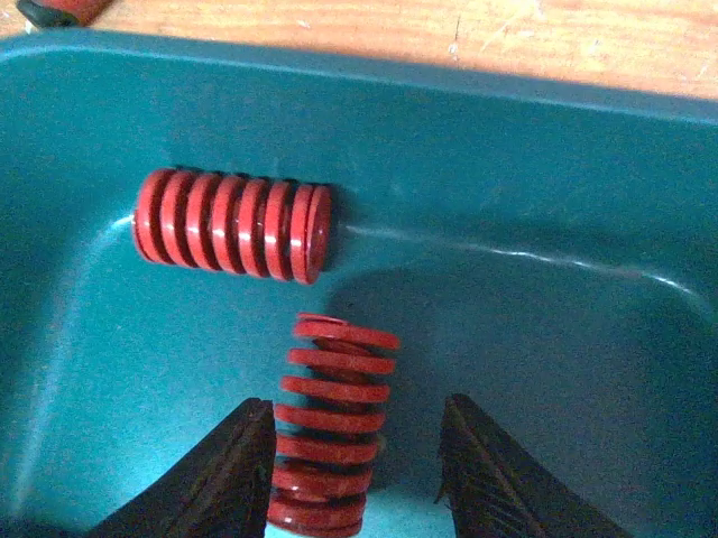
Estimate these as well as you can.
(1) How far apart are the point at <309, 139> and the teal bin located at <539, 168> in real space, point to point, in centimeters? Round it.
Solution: 6
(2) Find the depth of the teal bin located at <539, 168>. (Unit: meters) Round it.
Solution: 0.10
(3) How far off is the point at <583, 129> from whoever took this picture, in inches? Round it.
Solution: 3
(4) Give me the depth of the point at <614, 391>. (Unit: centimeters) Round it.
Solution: 13
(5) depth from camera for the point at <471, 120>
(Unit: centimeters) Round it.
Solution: 9
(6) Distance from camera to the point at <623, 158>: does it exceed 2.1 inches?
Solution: yep
